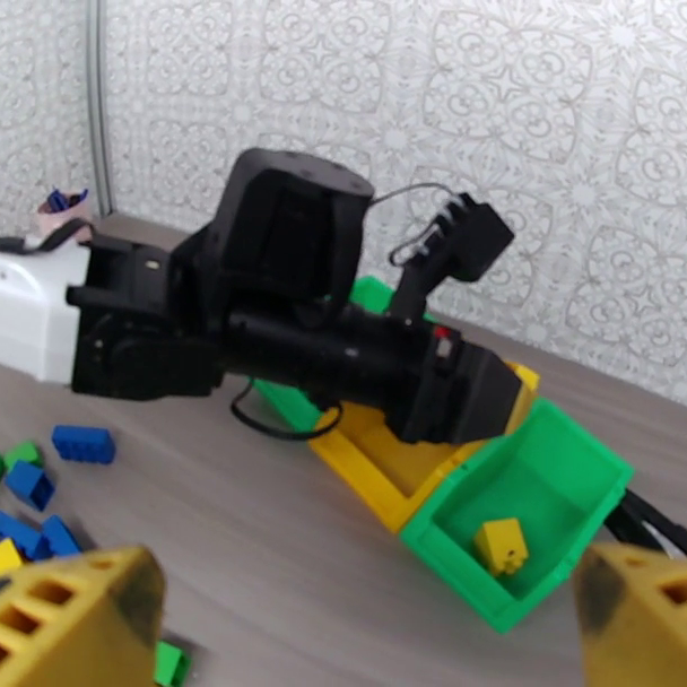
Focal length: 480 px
Which way is the green end bin at (549, 476) from the gripper, left or right?
right
I need the approach-axis distance from the fingertips to the green end bin at (549, 476). Use millimetres. Digits only.
272
